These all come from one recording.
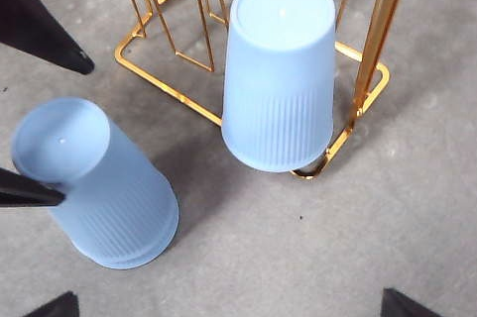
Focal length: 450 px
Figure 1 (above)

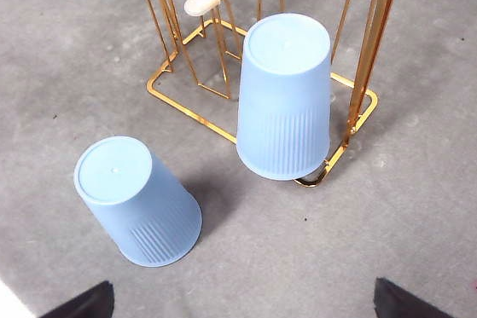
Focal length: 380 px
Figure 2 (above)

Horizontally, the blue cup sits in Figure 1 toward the left.
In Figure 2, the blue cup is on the left.
